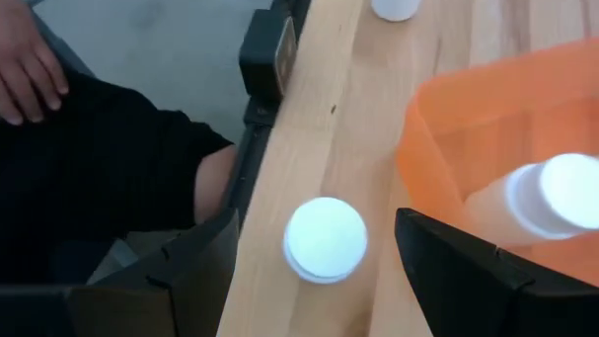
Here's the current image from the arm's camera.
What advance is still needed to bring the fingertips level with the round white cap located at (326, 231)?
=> 24 millimetres.
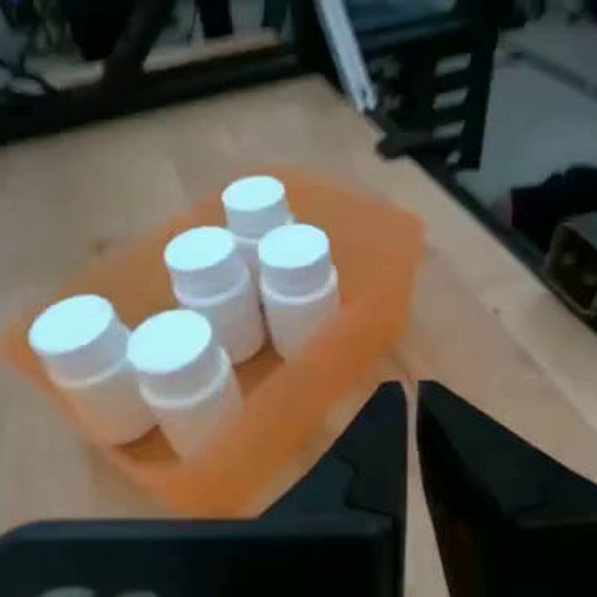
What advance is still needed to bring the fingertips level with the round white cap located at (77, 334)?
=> 110 millimetres.
